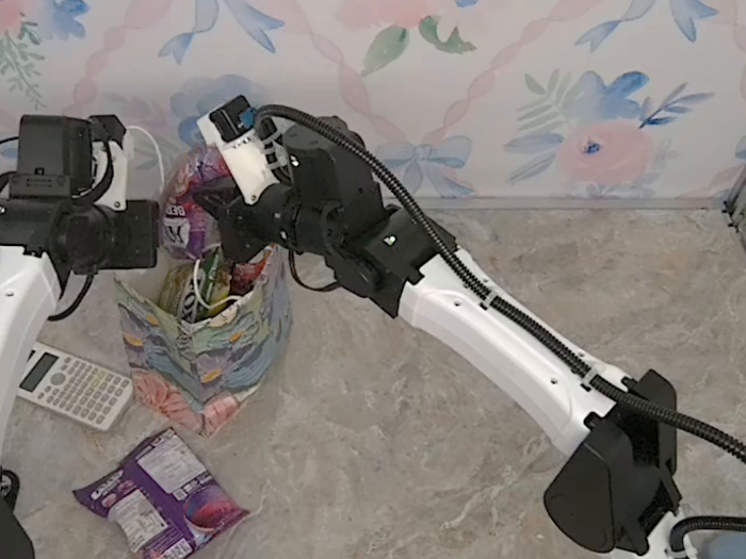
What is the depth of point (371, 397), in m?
1.01
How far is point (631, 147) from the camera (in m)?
1.19
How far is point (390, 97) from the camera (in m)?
1.12
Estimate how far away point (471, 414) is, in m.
1.00
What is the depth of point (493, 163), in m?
1.22
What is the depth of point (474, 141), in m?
1.19
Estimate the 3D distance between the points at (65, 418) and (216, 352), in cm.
27.4
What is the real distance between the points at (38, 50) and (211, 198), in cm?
42.8
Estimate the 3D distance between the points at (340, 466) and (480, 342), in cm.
39.7
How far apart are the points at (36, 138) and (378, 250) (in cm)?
29.0
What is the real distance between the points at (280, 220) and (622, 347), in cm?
58.0
